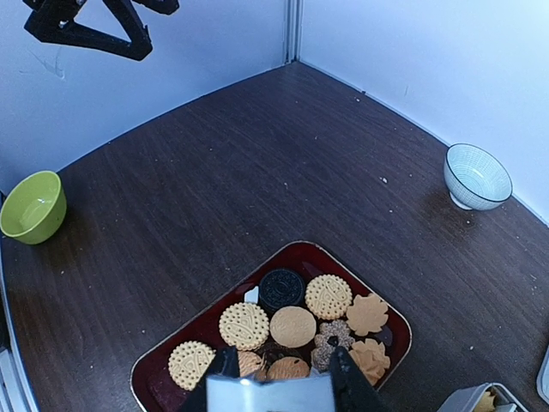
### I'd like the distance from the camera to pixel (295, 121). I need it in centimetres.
47.7

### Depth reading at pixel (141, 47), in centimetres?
16.0

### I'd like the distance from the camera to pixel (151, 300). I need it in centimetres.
27.9

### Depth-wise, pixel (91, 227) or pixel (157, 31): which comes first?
pixel (91, 227)

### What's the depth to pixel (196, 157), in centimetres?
41.7

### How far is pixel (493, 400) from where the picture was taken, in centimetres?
17.9

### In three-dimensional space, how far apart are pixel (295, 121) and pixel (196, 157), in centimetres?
17.7

